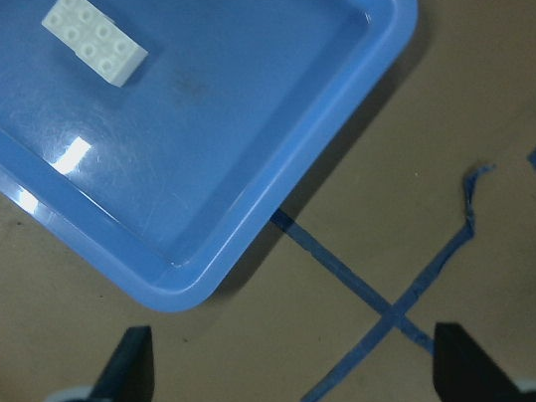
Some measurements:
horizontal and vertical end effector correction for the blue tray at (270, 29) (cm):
left by 0.3, up by 13.8
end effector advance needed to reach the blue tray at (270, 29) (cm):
16.5
